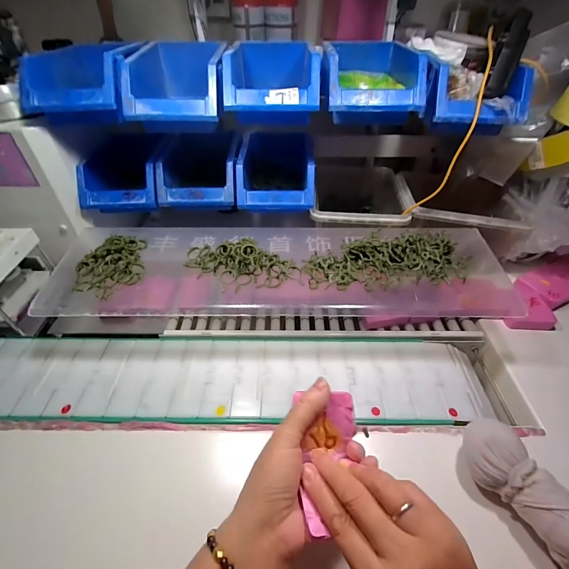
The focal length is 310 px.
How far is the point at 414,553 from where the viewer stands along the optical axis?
189 millimetres

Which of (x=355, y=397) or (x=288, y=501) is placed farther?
(x=355, y=397)

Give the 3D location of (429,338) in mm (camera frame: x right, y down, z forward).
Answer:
(215, 80, 465)

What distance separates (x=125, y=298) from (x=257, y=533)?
297mm

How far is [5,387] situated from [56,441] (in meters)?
0.117

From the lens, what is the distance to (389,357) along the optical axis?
434 millimetres

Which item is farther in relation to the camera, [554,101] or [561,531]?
[554,101]

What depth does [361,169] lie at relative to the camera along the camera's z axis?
63.4cm

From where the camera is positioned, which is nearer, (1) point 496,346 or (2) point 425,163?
(1) point 496,346

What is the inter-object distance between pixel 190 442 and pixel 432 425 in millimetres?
430

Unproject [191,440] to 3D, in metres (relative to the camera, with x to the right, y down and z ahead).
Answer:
(-0.175, 0.293, 0.587)

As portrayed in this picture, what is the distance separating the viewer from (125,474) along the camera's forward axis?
0.526 m

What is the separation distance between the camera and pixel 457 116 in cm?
40.0

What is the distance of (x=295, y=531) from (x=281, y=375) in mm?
200

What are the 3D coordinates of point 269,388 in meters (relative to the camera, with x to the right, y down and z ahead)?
(-0.019, 0.134, 0.404)

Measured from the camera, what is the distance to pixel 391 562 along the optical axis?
0.190m

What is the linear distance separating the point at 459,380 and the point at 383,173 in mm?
408

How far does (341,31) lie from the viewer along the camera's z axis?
59.0cm

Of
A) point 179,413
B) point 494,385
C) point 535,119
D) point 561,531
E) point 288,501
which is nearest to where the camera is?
point 288,501

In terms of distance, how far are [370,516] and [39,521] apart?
499 mm

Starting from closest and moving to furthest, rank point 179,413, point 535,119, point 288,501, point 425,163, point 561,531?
point 288,501 < point 561,531 < point 179,413 < point 535,119 < point 425,163

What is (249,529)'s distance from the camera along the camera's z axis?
21.6cm

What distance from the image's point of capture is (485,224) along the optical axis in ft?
1.595
